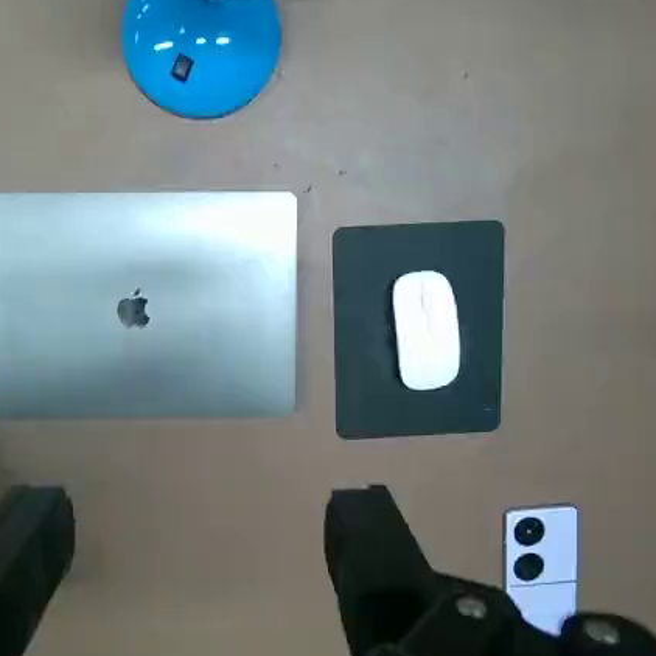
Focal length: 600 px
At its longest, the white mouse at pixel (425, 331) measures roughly 112 mm.
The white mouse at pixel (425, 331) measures 58 mm across.
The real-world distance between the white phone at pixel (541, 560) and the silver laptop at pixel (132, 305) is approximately 489 mm.
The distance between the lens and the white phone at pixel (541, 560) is 613 mm.
